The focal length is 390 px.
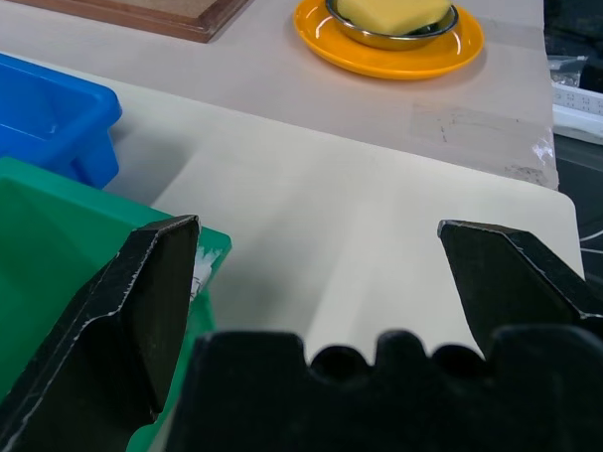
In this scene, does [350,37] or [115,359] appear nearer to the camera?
[115,359]

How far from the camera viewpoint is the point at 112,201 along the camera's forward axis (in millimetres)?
156

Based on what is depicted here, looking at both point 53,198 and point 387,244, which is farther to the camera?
point 387,244

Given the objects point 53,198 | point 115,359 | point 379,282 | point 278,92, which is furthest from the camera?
point 278,92

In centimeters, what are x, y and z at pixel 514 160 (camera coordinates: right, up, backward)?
(19.0, 5.9, -35.2)

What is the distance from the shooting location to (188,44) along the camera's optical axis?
1.323 feet

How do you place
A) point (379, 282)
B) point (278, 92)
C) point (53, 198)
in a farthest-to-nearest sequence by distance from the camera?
point (278, 92)
point (379, 282)
point (53, 198)

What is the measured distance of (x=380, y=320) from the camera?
21.8cm

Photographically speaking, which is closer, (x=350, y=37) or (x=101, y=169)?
(x=101, y=169)

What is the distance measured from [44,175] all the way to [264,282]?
0.123 meters

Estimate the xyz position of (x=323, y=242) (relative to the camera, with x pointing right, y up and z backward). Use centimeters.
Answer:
(1.4, -1.1, -25.0)

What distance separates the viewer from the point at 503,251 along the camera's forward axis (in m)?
0.076

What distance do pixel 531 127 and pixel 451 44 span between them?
0.122m

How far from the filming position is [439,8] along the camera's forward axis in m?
0.417

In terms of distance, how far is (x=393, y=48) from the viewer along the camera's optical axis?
396 millimetres

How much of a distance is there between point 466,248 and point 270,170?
0.691 ft

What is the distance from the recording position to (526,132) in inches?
14.88

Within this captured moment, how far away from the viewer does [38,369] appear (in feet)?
0.174

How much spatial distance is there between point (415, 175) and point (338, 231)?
0.274 feet

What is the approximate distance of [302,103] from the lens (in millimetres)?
352

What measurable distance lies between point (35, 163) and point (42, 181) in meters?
0.041

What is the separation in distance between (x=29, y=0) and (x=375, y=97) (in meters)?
0.408

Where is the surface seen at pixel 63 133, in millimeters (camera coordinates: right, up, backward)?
(-132, 51, -211)
